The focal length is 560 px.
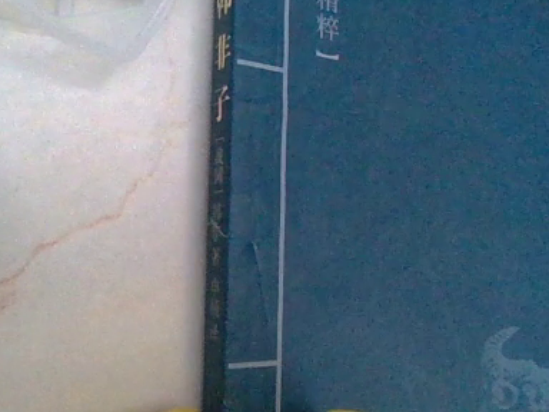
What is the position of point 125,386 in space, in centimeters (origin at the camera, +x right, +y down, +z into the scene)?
(-2.4, 2.9, 8.7)

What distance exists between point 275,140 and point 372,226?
0.024 metres

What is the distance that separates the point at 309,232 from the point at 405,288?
0.021 meters

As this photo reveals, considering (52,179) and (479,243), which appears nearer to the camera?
(52,179)

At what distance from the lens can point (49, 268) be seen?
8.1 cm

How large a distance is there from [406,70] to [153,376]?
73 millimetres

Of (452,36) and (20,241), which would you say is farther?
(452,36)

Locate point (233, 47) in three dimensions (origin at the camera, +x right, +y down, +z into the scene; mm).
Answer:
(-7, -26, 94)

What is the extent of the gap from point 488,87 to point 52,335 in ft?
0.315

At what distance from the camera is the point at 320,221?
9.9 cm

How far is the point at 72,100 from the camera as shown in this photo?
8.4cm

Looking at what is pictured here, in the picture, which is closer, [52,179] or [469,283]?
[52,179]

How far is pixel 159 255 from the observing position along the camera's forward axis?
9.1 centimetres

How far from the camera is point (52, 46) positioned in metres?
0.083

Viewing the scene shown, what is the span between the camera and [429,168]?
4.35 inches

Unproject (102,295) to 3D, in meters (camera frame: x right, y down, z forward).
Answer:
(-0.027, 0.014, 0.086)

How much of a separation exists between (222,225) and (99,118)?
2.6cm

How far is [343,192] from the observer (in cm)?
10.2

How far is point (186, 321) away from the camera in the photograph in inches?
3.67

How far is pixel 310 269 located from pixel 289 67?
0.035m

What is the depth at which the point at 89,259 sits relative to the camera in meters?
0.085
